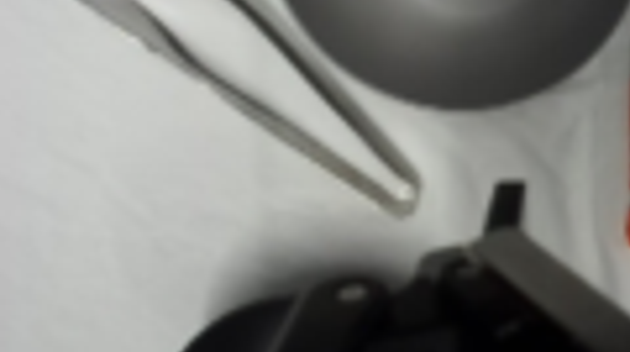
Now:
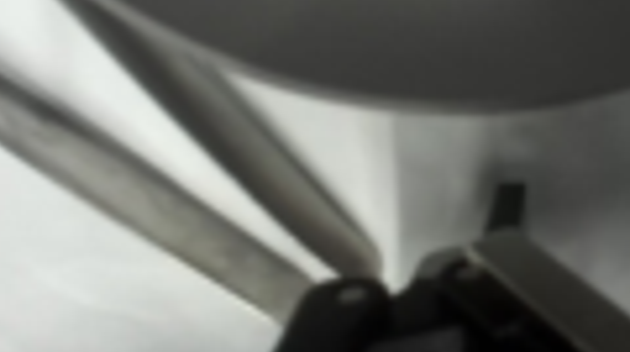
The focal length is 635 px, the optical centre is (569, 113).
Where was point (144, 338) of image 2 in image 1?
[306, 223]
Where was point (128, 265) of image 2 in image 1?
[302, 188]
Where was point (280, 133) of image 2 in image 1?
[376, 125]
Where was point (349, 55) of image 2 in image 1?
[425, 94]
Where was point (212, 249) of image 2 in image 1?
[346, 176]
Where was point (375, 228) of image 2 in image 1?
[418, 166]
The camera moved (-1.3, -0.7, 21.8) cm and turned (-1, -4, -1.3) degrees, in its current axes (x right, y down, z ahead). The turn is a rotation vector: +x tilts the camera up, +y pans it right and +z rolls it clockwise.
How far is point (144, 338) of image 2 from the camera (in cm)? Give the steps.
In image 1: (306, 223)
Lens distortion: small
With the camera's turn undone = (306, 223) rotated by (1, 4, 1.3) degrees = (355, 204)
Parallax in x = 355 - 144 = 211 px
Pixels from centre = 355 - 569 = -214 px
Depth = (focal length * move right - pixels from centre * move ahead) / parallax = (635 * (-1.3) - (-214) * 21.8) / 211 = (-825.5 - (-4665.2)) / 211 = 3839.7 / 211 = 18.2 cm
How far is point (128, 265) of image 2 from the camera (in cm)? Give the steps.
In image 1: (302, 188)
Lens distortion: small
With the camera's turn undone = (302, 188) rotated by (1, 4, 1.3) degrees = (352, 170)
Parallax in x = 352 - 128 = 224 px
Pixels from centre = 352 - 569 = -217 px
Depth = (focal length * move right - pixels from centre * move ahead) / parallax = (635 * (-1.3) - (-217) * 21.8) / 224 = (-825.5 - (-4730.6)) / 224 = 3905.1 / 224 = 17.4 cm
